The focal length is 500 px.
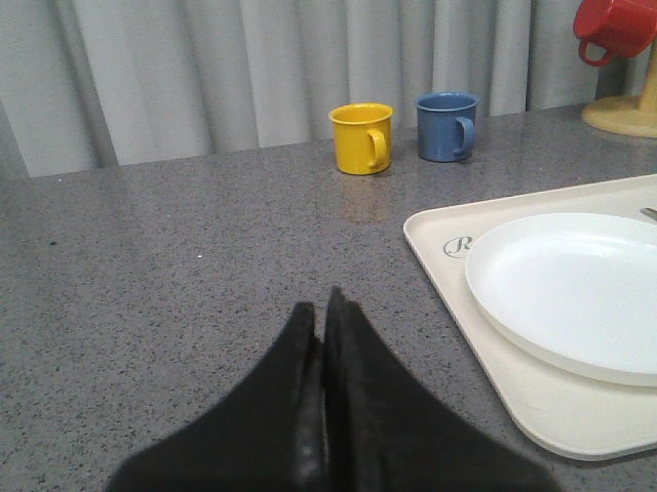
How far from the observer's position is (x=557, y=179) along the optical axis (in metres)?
0.550

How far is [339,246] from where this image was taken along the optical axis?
1.519ft

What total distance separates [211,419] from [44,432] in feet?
0.975

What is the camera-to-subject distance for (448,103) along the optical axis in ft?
2.092

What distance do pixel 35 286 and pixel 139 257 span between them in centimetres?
8.9

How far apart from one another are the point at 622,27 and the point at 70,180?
70.8 centimetres

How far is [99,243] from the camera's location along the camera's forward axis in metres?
0.511

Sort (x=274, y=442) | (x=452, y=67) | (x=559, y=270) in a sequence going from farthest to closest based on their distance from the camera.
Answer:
(x=452, y=67), (x=559, y=270), (x=274, y=442)

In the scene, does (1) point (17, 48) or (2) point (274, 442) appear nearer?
(2) point (274, 442)

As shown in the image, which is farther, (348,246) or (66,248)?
(66,248)

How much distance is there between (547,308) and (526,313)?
1.6cm

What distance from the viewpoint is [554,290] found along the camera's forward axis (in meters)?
0.375

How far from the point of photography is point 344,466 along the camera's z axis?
0.260ft

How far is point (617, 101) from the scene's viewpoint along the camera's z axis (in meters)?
0.729

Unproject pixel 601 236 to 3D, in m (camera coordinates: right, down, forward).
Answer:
(0.225, 0.011, 0.420)

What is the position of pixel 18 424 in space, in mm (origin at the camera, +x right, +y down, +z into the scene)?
(-190, 124, 311)

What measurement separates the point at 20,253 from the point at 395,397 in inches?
21.13

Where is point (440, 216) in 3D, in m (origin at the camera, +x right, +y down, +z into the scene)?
(0.107, -0.006, 0.483)

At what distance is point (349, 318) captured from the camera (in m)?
0.108

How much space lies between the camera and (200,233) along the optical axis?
1.678 feet

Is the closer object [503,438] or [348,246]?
[503,438]

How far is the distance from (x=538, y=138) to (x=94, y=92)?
59.0 centimetres

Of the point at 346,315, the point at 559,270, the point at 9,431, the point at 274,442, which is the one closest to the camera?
the point at 274,442
